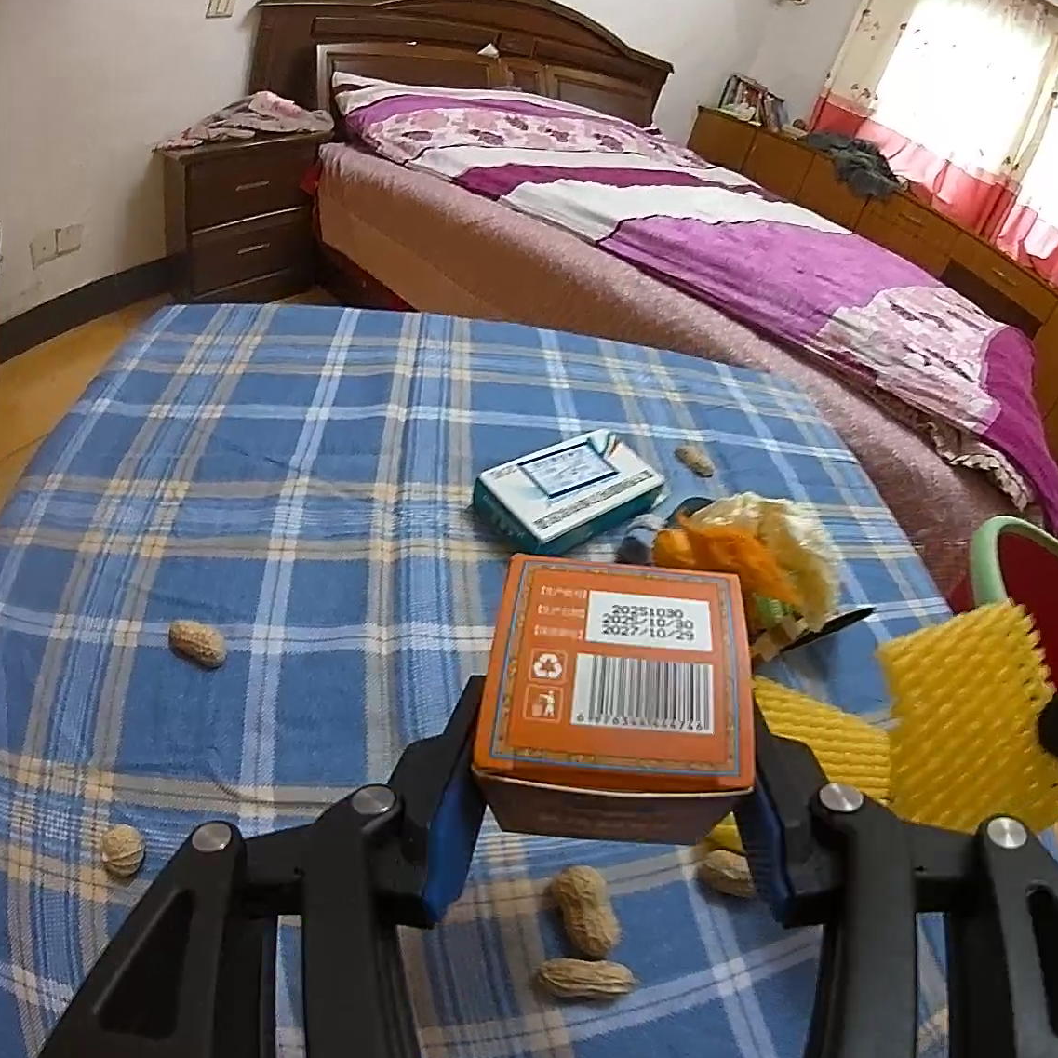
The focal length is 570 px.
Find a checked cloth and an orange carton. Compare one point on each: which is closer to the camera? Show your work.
Checked cloth: at (267, 476), depth ~ 24.7 cm
Orange carton: at (613, 728), depth ~ 8.5 cm
Compare the depths: 8.5 < 24.7
Answer: orange carton
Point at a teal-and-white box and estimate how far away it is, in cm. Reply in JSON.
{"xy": [577, 488], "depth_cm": 27.8}
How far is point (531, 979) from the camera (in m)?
0.142
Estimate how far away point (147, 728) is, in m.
0.150
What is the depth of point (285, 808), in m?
0.155
